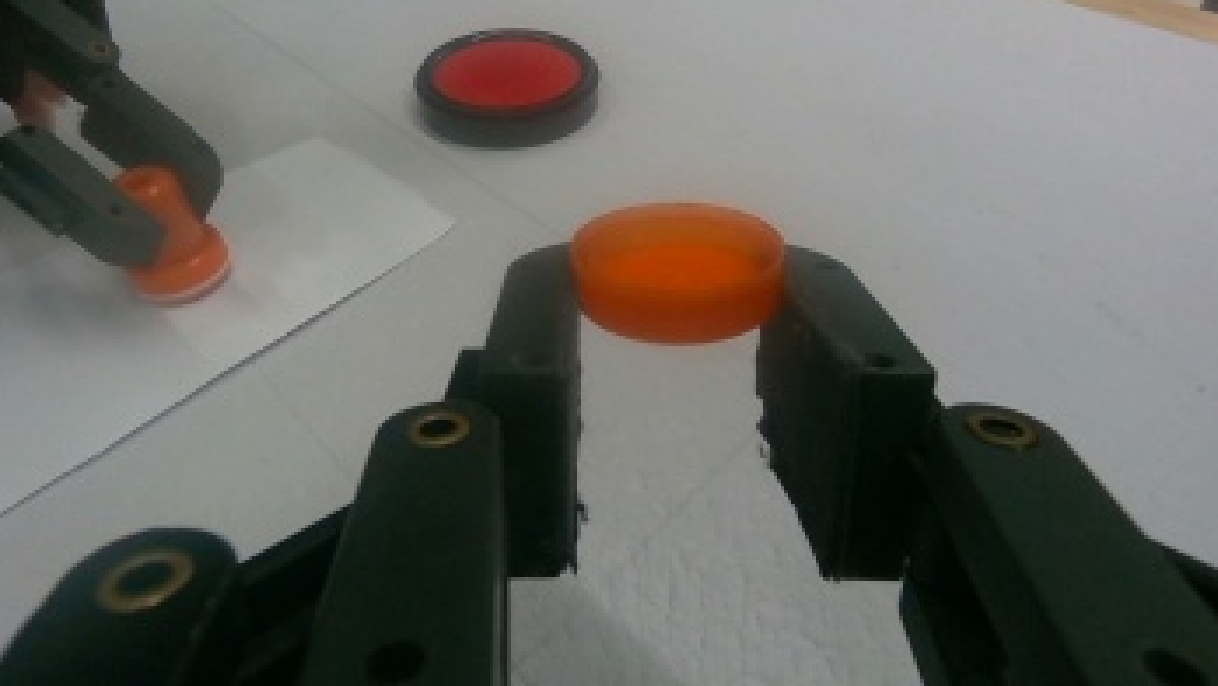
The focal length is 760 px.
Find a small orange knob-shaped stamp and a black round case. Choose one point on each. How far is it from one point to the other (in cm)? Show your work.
Small orange knob-shaped stamp: pixel (173, 243), depth ≈ 19.8 cm
Black round case: pixel (505, 85), depth ≈ 27.8 cm
Difference in the image plane ≈ 9.7 cm
Depth difference = 27.8 - 19.8 = 8.0 cm
Distance = √(difference in the image plane² + depth difference²) = √(9.7² + 8.0²) = 12.6 cm
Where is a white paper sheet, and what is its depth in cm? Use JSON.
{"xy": [40, 355], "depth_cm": 19.5}
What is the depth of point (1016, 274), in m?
0.221
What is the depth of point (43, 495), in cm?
16.5
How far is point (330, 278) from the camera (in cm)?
21.7
